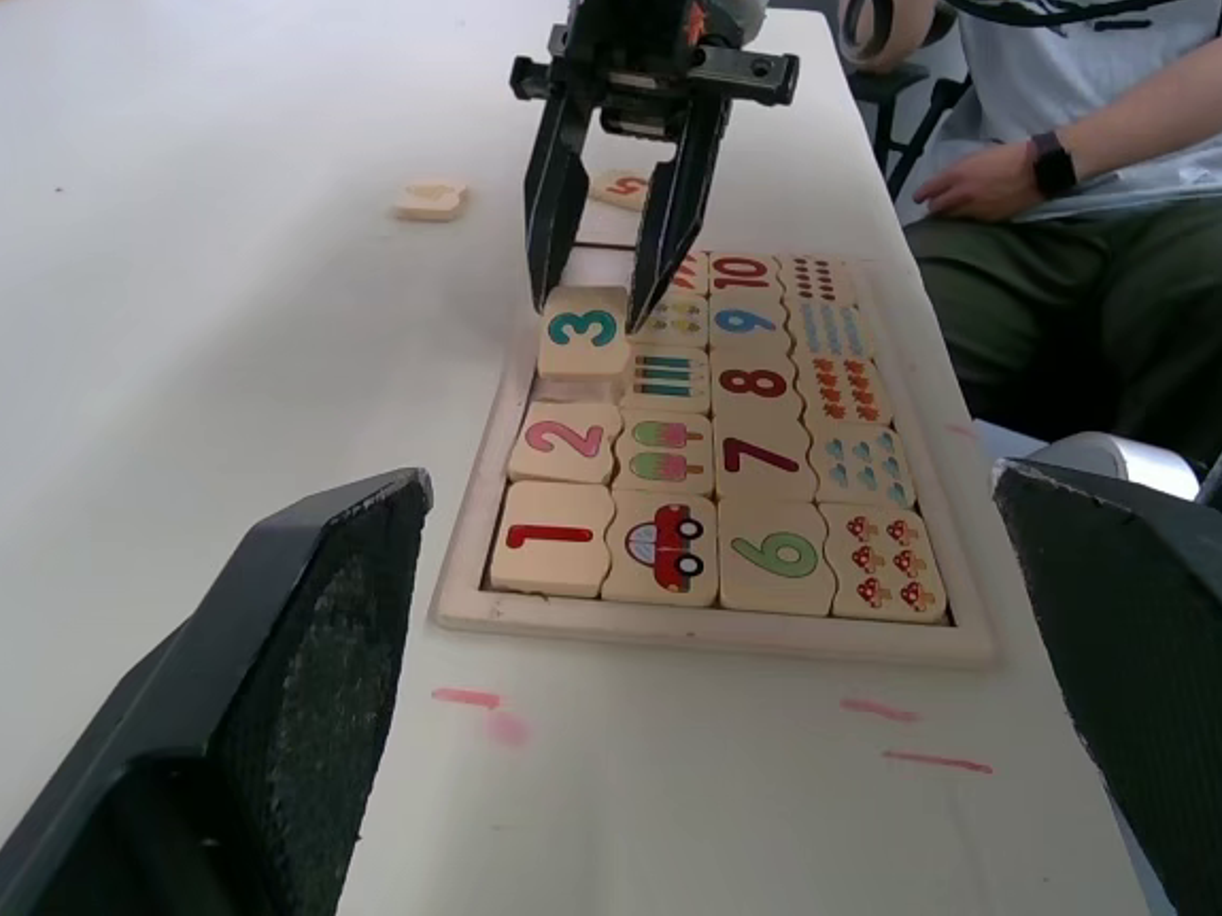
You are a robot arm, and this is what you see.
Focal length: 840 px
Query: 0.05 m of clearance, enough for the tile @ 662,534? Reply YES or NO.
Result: YES
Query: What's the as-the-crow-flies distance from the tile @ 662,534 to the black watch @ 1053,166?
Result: Somewhere around 87 cm.
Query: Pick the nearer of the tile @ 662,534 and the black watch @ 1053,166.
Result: The tile, I think.
